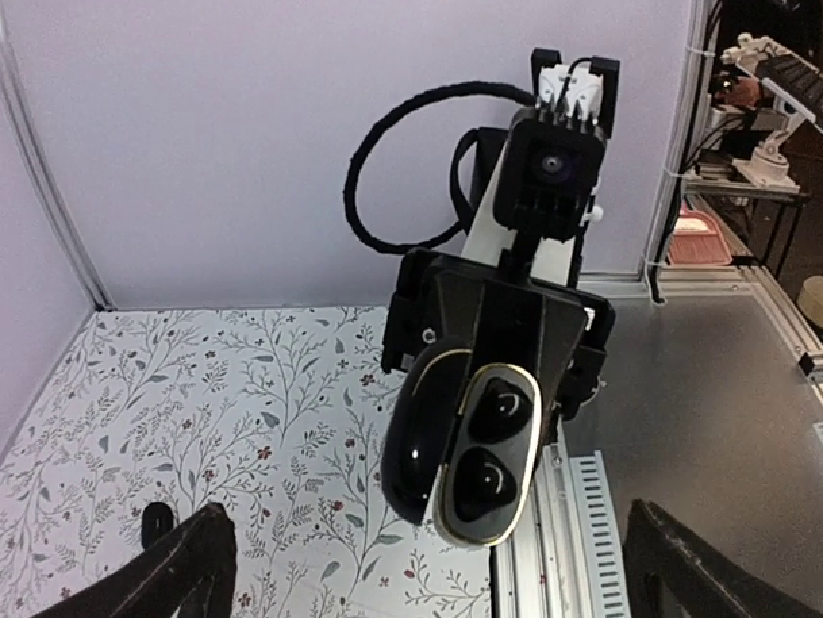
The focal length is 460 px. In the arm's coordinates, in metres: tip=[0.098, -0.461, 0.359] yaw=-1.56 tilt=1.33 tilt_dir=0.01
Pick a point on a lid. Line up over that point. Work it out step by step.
Lid: pixel (416, 444)
Where the gripper would land: below the image
Error right in the image ≈ -0.003 m
Error up in the image ≈ 0.021 m
Image right, in the arm's axes = (cos(yaw), sin(yaw)) = (cos(-1.56), sin(-1.56)) = (0.011, -1.000)
Image up, in the arm's axes = (-sin(yaw), cos(yaw)) = (1.000, 0.011)
Move = error right * image right + error up * image up = -0.003 * (0.011, -1.000) + 0.021 * (1.000, 0.011) = (0.021, 0.003) m
Target = tip + move = (0.098, -0.461) + (0.021, 0.003) = (0.119, -0.458) m
Length of the move = sqrt(0.021^2 + 0.003^2) = 0.021 m
Lined up to begin with (within 0.02 m)? 0.021 >= 0.02, so no
